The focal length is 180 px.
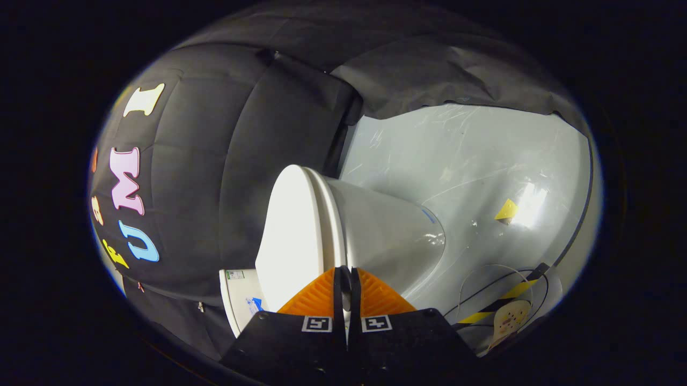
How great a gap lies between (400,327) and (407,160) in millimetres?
492

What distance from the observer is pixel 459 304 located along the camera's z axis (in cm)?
25.0

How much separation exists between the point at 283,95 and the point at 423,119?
51.5 cm

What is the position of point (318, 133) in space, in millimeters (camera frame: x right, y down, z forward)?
(-132, -336, 710)

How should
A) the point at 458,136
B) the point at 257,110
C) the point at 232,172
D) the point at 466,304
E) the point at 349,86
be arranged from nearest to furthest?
1. the point at 466,304
2. the point at 458,136
3. the point at 257,110
4. the point at 232,172
5. the point at 349,86

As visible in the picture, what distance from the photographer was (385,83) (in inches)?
20.83

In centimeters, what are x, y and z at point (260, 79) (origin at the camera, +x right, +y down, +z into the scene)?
(-32.3, -51.3, 43.1)

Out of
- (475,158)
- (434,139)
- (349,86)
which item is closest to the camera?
(475,158)

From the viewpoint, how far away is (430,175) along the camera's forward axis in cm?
41.2

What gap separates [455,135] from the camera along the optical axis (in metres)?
0.355

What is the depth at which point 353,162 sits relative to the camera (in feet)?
2.267

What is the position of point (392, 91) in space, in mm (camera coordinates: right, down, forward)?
(175, -492, 554)

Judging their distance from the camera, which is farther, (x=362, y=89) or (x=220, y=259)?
(x=220, y=259)

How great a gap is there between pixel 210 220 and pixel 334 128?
751 mm

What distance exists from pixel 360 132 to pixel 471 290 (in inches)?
29.07

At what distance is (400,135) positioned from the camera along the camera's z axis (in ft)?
1.698

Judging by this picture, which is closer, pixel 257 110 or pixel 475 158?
pixel 475 158

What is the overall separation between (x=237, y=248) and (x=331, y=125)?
2.837ft

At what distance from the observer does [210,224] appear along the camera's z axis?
63.0cm

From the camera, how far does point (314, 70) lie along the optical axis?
52.3cm

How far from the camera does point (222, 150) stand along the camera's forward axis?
511mm

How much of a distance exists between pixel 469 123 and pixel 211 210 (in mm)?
983

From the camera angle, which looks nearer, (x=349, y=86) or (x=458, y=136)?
(x=458, y=136)
